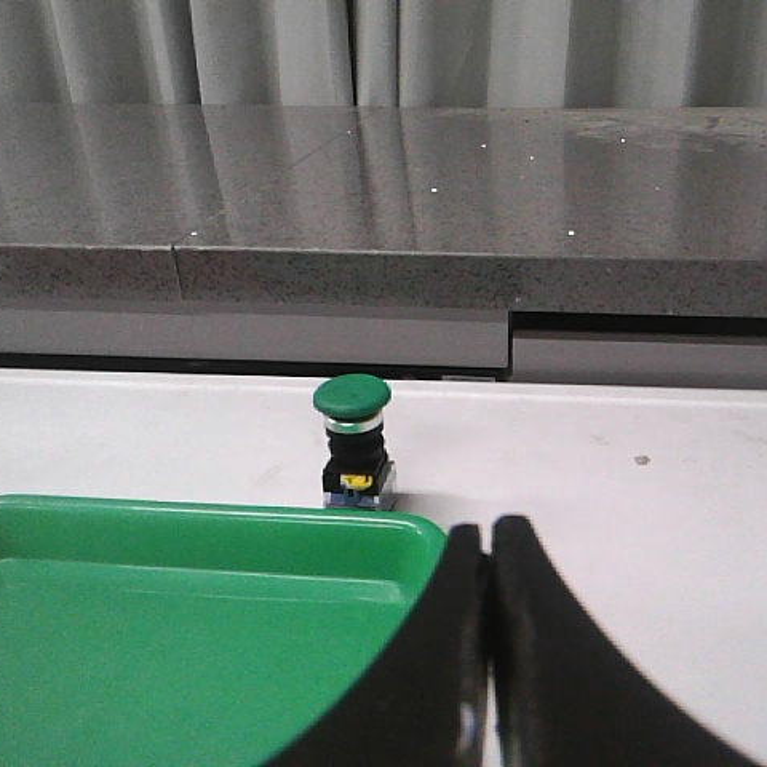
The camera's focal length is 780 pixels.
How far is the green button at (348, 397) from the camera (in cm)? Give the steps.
True span ≈ 3.7 cm
Opposite edges: (313, 397), (390, 397)
Span in pixels = 390 - 313 = 77 px
Depth = focal length · true span / span in pixels = 780 · 3.7 / 77 = 37.5 cm
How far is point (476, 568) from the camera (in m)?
0.096
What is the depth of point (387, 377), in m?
0.574
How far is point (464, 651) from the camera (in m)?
0.079
